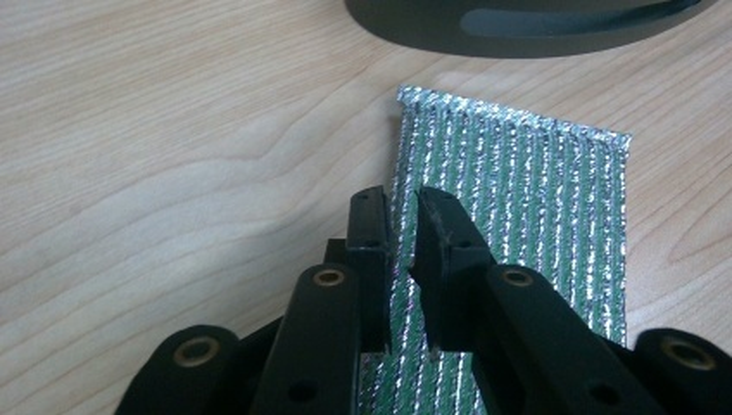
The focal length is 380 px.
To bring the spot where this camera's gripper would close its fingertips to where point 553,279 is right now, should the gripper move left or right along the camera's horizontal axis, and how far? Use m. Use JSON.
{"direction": "right", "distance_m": 0.052}

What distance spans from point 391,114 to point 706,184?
0.453ft

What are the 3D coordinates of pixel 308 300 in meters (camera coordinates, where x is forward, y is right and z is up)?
(0.067, -0.010, -0.017)

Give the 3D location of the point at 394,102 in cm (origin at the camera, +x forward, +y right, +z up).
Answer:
(15.6, 1.3, 4.3)

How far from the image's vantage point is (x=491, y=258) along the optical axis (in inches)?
3.07

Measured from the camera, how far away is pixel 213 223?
0.135 m

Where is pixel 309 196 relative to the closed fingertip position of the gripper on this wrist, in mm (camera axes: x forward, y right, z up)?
(29, -31, 11)

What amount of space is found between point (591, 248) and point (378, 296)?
3.95 inches

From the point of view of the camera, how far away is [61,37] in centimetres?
14.9

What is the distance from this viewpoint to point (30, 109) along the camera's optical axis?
14.0 centimetres

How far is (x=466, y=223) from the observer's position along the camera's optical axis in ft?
0.283

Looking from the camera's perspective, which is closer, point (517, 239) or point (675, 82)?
point (517, 239)

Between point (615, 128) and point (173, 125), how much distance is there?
0.605ft

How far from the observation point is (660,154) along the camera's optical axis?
0.160 meters

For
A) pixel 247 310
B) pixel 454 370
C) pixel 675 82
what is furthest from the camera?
pixel 675 82

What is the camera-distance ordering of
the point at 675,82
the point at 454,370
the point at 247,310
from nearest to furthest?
the point at 454,370 → the point at 247,310 → the point at 675,82

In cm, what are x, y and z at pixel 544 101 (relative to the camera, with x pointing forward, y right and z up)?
(16.3, 7.9, 4.6)

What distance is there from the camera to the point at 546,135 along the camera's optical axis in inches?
5.85

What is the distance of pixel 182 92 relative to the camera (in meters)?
0.148

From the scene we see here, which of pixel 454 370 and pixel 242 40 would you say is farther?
pixel 242 40

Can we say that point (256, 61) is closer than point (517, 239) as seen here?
No

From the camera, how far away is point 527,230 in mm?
129

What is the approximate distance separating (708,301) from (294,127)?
174mm

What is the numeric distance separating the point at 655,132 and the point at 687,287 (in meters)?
0.067

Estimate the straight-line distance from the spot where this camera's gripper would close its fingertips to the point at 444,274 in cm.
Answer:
3.6

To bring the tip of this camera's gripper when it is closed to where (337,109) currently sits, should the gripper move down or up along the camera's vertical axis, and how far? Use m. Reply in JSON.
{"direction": "up", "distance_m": 0.046}

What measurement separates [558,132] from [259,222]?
4.81 inches
